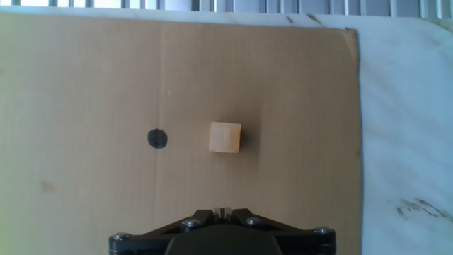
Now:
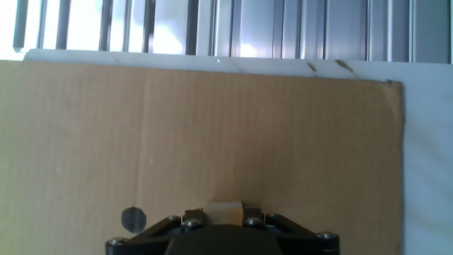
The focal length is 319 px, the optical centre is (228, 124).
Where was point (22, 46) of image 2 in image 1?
[56, 5]
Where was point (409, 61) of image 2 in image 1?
[361, 15]
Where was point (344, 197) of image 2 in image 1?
[317, 116]
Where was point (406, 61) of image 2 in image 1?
[359, 14]
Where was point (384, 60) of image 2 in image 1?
[343, 14]
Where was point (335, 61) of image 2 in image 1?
[307, 15]
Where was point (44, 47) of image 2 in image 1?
[75, 6]
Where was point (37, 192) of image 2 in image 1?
[77, 120]
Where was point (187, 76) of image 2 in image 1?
[194, 27]
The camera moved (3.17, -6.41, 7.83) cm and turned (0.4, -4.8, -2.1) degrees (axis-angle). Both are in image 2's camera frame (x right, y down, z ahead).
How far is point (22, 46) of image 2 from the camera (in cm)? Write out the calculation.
In image 1: (56, 5)
Lens distortion: small
Corrected for the turn = (56, 5) rotated by (-0.4, 4.8, 2.1) degrees = (94, 7)
Disparity in x = 94 - 22 = 72 px
Pixels from centre = 94 - 228 = -134 px
Depth = (focal length * move right - pixels from centre * move ahead) / disparity = (319 * 3.17 - (-134) * 7.83) / 72 = (1011.23 - (-1049.22)) / 72 = 2060.45 / 72 = 28.6 cm
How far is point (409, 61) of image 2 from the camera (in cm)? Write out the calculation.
In image 1: (361, 15)
Lens distortion: small
Corrected for the turn = (361, 15) rotated by (-0.4, 4.8, 2.1) degrees = (397, 19)
Disparity in y = 19 - 61 = -42 px
Pixels from centre = 19 - 124 = -105 px
Depth = (focal length * move down - pixels from centre * move ahead) / disparity = (319 * (-6.41) - (-105) * 7.83) / (-42) = (-2044.79 - (-822.15)) / (-42) = -1222.64 / (-42) = 29.1 cm
